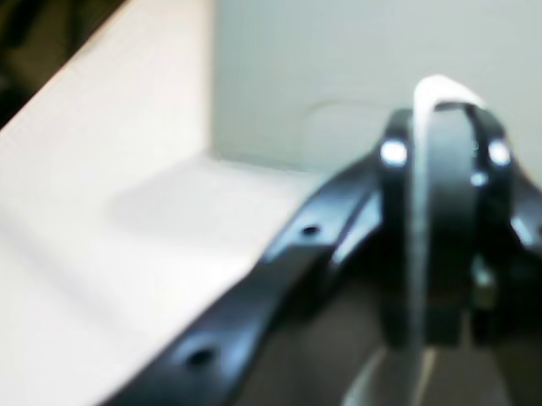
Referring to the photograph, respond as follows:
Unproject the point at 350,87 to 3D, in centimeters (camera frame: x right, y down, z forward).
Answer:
(7.8, -11.3, 55.0)

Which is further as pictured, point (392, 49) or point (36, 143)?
point (36, 143)

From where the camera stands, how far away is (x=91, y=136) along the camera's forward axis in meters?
0.695

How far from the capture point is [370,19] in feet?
1.633

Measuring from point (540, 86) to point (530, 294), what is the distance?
1.622 feet

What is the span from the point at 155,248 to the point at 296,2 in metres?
0.258

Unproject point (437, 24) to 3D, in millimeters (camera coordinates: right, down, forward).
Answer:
(148, -162, 485)

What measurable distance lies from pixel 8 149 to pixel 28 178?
5.4 centimetres

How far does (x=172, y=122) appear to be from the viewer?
71.7cm

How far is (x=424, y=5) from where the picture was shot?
47.7cm

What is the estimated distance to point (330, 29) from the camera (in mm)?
515

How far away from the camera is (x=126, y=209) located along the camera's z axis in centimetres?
60.6

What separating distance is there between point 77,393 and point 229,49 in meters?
0.311

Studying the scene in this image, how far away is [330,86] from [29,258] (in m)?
0.302

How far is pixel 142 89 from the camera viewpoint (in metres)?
0.768

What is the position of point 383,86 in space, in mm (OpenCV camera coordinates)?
(109, -114, 541)

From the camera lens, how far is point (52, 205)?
611 millimetres

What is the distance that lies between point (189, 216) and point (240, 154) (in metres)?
0.088

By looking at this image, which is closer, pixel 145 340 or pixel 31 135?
pixel 145 340

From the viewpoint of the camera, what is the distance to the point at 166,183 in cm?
63.7

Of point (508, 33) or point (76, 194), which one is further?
point (76, 194)
